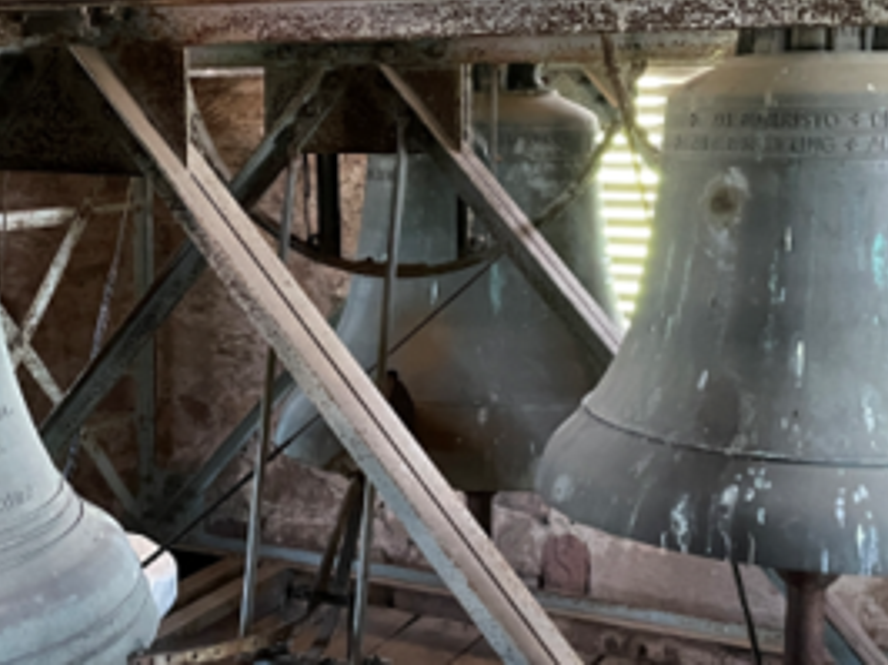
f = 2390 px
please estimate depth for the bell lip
429cm.

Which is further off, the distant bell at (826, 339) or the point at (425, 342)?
The point at (425, 342).

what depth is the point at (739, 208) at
450cm.

